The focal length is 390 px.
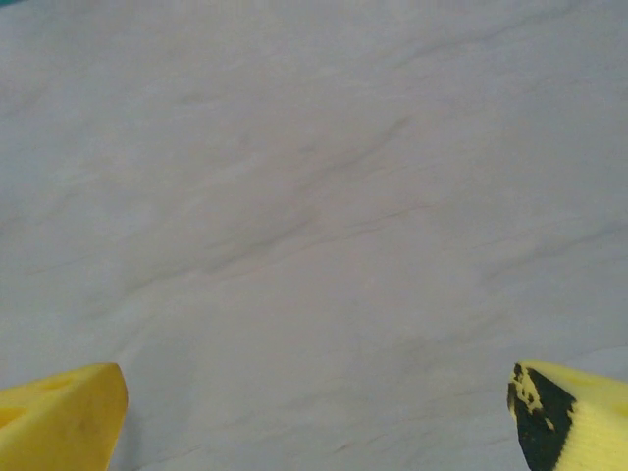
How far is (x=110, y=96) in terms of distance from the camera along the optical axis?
35.5 cm

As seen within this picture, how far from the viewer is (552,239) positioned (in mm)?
235

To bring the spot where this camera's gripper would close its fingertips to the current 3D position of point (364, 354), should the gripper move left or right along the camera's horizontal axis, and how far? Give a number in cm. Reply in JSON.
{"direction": "right", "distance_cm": 3.3}

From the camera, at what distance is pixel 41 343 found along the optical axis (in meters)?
0.29

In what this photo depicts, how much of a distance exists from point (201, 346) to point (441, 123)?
9.06 inches

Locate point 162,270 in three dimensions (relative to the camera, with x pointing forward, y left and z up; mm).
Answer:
(289, 110, -25)

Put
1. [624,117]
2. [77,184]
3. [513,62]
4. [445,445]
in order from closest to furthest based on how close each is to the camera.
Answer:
[445,445], [624,117], [513,62], [77,184]

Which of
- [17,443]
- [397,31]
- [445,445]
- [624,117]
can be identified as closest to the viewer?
[17,443]

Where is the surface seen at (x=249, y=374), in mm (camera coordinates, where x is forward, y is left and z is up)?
(252, 39, -90)

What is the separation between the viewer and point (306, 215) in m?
0.28

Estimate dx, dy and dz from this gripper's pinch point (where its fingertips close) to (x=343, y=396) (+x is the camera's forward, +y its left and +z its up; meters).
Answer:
(0.143, -0.020, -0.063)

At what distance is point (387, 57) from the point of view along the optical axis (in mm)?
300

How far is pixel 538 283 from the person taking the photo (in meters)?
0.23

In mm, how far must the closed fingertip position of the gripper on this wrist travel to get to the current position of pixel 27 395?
59

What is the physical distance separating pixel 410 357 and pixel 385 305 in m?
0.04

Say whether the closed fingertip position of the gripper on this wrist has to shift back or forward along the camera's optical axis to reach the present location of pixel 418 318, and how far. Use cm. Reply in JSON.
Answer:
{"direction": "forward", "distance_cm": 14.6}

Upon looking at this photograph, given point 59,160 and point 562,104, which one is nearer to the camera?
point 562,104

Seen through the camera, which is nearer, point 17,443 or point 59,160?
point 17,443

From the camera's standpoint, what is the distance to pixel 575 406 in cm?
7.0

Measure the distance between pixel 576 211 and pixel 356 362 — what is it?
0.17 metres

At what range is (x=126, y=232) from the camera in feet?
1.01

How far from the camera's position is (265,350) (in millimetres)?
254

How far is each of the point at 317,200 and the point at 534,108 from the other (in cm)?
16.2

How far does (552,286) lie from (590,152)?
92mm

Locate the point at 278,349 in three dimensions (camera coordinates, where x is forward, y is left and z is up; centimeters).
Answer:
(25.3, 2.0, -7.4)

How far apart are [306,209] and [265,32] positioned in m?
0.17

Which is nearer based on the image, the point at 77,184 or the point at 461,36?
the point at 461,36
